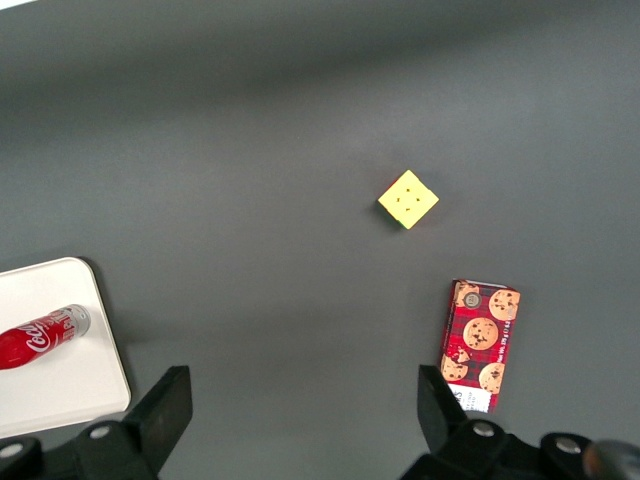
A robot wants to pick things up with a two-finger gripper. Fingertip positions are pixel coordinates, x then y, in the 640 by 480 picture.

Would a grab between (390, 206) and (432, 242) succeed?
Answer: No

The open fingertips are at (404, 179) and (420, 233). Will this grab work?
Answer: No

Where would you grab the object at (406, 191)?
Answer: [[384, 180], [424, 218]]

